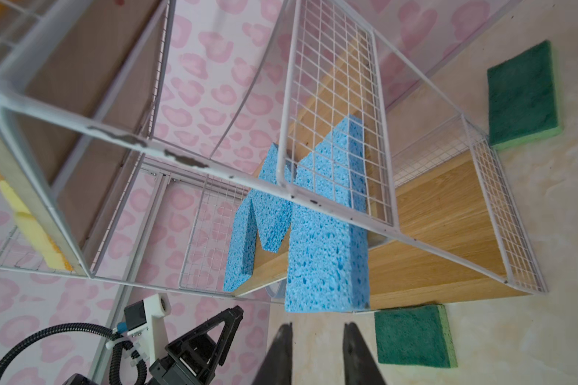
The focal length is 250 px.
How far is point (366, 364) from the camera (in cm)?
7.3
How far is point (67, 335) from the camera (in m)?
0.576
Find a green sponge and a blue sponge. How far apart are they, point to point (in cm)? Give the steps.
Green sponge: pixel (415, 341), depth ≈ 35.0 cm
Blue sponge: pixel (241, 252), depth ≈ 34.3 cm
Gap in the image plane ≈ 27.2 cm
Depth gap = 35.0 − 34.3 = 0.7 cm
Distance = √(gap in the image plane² + depth gap²) = √(27.2² + 0.7²) = 27.2 cm
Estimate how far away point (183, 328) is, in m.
0.710
